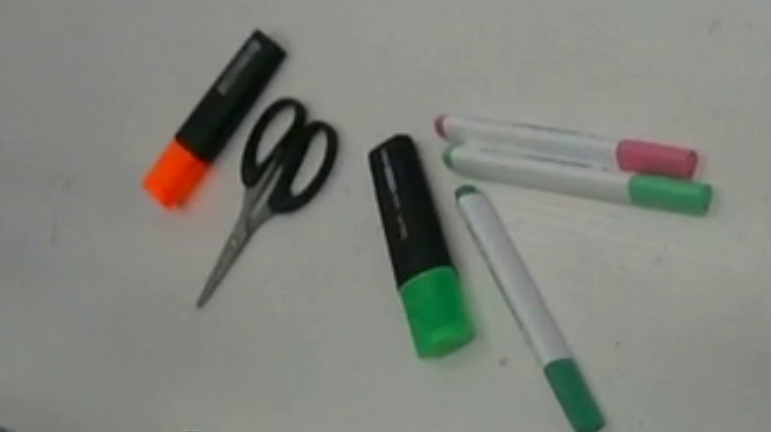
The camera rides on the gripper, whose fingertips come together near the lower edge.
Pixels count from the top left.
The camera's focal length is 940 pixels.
How far are the gripper fingertips from the green-tipped pen seen at 575,176? A rough figure will do.
249 mm.
how far do the fingers have to go forward to get to the green highlighter seen at 421,243
A rough figure will do.
202 mm.
What's the horizontal offset of the orange highlighter seen at 214,122 from the tool tip in this view? A rough figure will do.
147 mm to the left.
How far sideways must you move the gripper to be aligned with the green highlighter seen at 421,243? A rough figure will do.
32 mm to the left.
